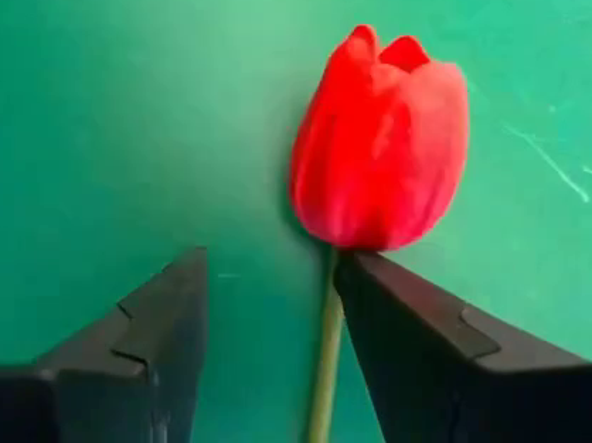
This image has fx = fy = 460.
Compared with the jaws, the red tulip bud is off to the right.
For the fingers to point right at the red tulip bud, the wrist-cam view says move up.
